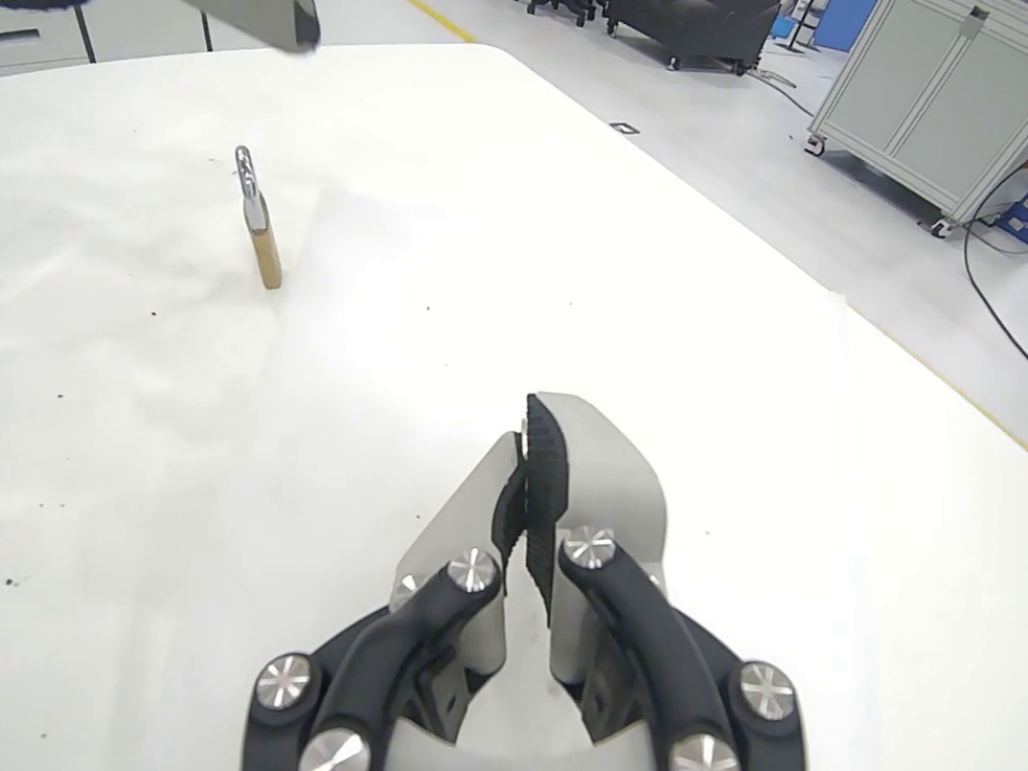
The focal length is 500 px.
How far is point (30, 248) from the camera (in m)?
0.264
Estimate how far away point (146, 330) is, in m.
0.240
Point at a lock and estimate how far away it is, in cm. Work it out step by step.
Position in the image: (261, 235)
Edge pixels: (240, 145), (273, 289)
Size in the image = √((273 − 240)² + (289 − 145)²) = 148 px
True size ≈ 7.2 cm
Distance = focal length × true size ÷ size in the image = 500 × 7.2 ÷ 148 = 24.3 cm
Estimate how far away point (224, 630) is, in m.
0.164
